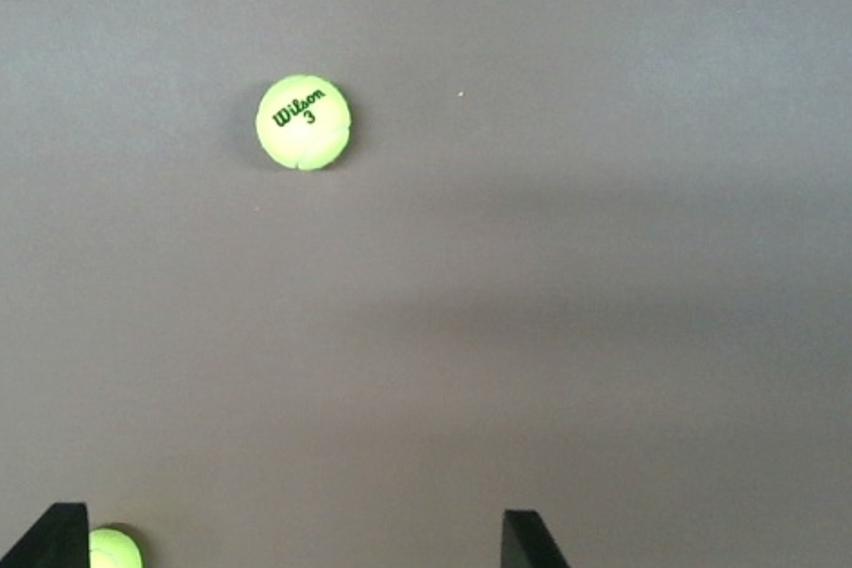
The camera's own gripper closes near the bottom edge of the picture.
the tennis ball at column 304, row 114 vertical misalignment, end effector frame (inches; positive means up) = 6.0
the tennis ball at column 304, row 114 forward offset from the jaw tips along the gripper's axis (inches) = 13.3
